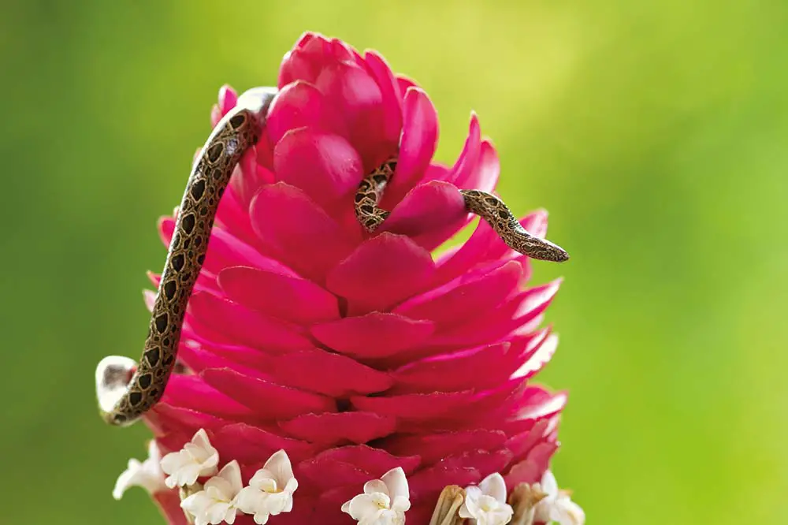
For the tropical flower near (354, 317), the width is 93 mm.
